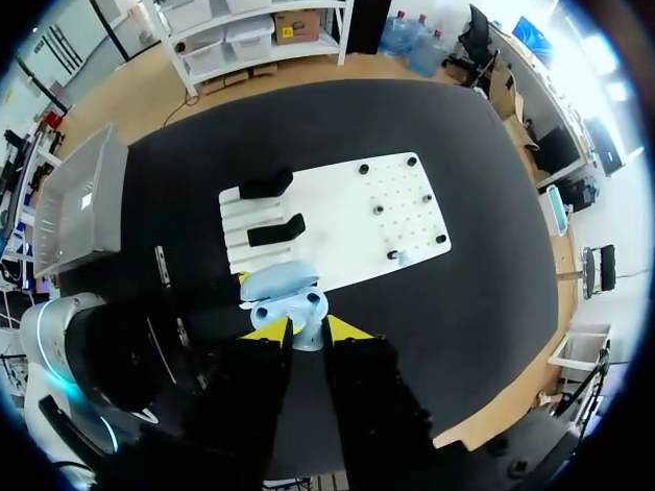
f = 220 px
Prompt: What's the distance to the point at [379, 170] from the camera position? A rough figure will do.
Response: Estimated at 29 centimeters.

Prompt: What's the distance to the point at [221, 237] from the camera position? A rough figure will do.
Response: Estimated at 26 centimeters.

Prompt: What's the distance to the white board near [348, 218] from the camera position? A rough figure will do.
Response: Estimated at 28 centimeters.

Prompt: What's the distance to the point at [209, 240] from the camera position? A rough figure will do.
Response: Estimated at 26 centimeters.

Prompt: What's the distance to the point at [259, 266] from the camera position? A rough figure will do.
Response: Estimated at 26 centimeters.

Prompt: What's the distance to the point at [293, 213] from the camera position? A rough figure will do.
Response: Estimated at 27 centimeters.

